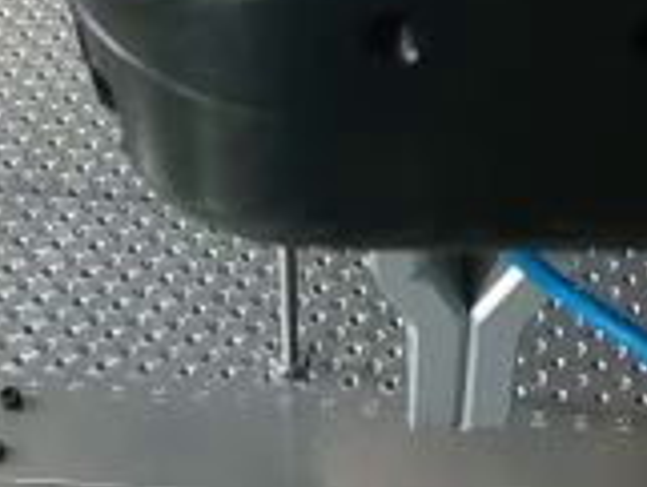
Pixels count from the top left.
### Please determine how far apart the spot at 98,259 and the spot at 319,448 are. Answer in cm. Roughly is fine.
about 17 cm

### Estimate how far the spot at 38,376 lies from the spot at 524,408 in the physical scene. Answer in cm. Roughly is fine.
about 23 cm

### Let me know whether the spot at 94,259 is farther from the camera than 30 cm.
yes

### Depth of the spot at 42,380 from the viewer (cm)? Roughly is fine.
about 58 cm

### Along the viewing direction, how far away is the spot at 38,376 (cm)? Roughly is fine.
about 59 cm

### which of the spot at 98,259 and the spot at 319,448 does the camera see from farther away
the spot at 98,259

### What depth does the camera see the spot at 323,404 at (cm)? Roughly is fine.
about 57 cm

